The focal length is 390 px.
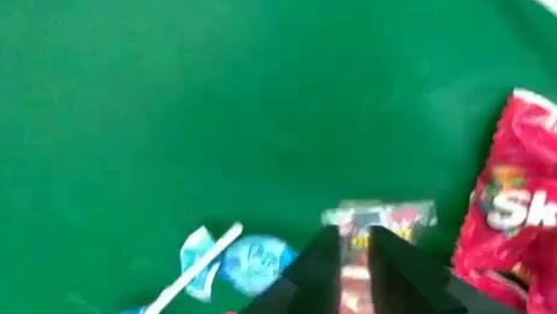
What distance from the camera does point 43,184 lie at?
0.14 m

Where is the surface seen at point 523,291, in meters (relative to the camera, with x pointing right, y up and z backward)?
(0.088, -0.049, -0.127)

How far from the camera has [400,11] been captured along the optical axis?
11.4 centimetres

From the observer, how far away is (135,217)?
145 mm

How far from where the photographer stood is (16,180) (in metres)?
0.15

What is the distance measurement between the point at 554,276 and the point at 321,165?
0.09m

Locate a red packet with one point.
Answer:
(355, 288)

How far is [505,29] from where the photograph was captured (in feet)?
0.36

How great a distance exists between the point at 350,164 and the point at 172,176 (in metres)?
0.06

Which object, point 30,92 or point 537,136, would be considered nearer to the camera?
point 537,136

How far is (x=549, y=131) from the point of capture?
114mm

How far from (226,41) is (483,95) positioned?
83 millimetres

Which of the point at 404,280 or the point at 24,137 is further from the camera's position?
the point at 24,137

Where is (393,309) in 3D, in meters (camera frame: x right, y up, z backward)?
(0.024, -0.032, -0.077)

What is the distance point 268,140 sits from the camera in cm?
13.0

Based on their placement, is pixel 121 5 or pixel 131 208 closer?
pixel 121 5

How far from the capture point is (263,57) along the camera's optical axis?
123mm

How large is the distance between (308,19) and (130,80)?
0.06 m
